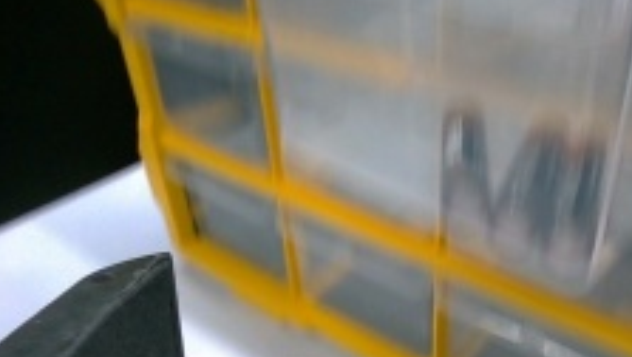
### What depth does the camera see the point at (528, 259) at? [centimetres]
27.2cm

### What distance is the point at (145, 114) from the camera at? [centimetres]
46.6cm

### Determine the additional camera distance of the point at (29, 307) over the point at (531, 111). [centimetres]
27.4cm

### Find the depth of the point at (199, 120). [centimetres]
43.3cm

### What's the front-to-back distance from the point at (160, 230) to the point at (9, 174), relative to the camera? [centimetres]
50.8cm

